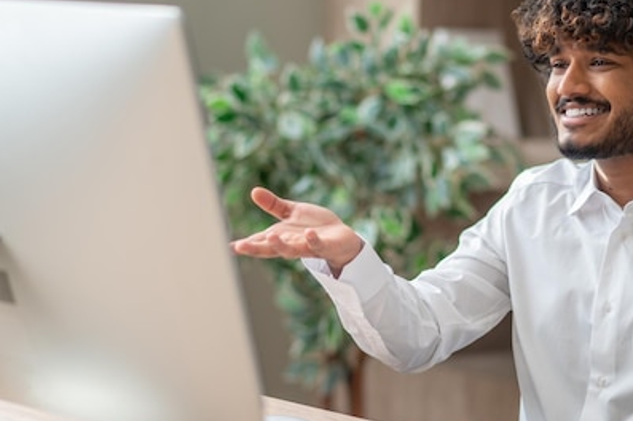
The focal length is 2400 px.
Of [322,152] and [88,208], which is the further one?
[322,152]

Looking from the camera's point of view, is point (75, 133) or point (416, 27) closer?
point (75, 133)

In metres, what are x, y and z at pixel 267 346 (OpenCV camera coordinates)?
(-0.13, 0.35, 6.09)

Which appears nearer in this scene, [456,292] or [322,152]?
[456,292]

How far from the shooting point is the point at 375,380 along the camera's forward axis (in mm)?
5961

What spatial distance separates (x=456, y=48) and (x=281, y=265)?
0.61 metres

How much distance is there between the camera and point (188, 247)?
1.93 m

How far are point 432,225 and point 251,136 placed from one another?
34.1 inches

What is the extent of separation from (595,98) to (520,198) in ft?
1.00

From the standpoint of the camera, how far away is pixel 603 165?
10.1 ft

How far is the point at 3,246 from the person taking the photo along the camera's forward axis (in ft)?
7.04

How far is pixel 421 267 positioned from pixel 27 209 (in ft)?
10.4

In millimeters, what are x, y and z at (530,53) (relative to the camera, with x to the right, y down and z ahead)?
(289, -212, 3242)

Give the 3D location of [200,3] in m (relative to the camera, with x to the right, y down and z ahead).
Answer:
(-0.28, -0.50, 5.78)

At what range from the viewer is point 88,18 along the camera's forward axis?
1.96 metres

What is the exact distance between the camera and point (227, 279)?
1.89m

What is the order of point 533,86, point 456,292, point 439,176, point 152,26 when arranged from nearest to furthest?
point 152,26 < point 456,292 < point 439,176 < point 533,86

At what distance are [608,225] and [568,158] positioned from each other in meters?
0.12

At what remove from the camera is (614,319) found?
3026 millimetres

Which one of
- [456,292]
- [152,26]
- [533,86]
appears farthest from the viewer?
[533,86]

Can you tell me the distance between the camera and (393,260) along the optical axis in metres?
5.32

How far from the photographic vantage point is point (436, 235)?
5848 mm
